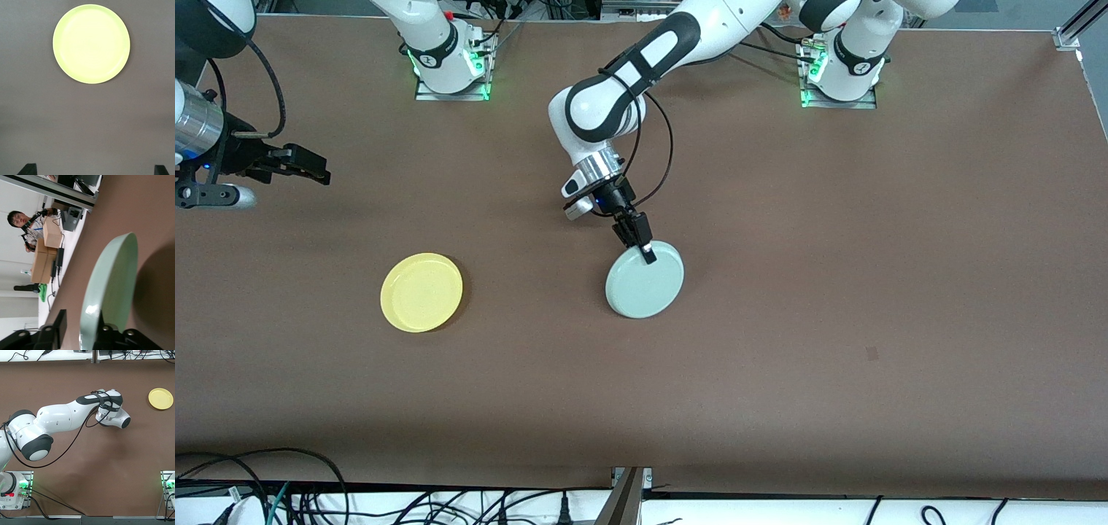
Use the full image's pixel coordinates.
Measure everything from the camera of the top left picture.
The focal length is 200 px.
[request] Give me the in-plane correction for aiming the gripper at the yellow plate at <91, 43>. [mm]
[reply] 33 mm to the left and 154 mm up
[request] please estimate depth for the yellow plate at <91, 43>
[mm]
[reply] Approximately 489 mm
